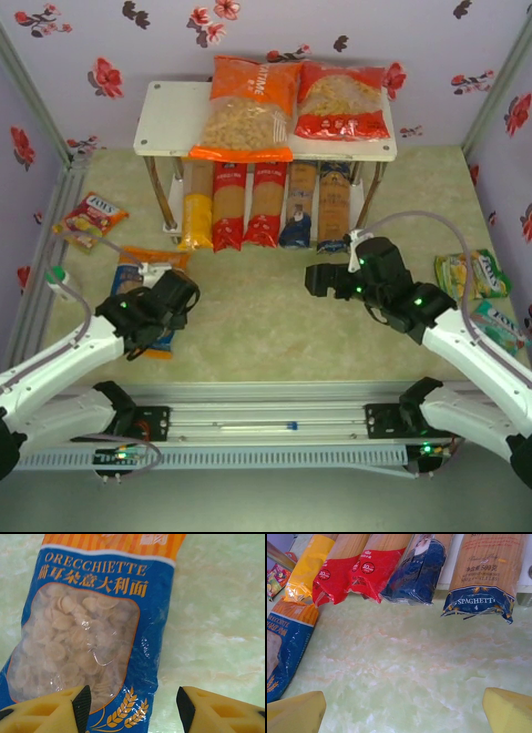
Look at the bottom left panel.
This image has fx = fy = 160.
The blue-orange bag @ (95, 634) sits 8 centimeters from the gripper's fingertips.
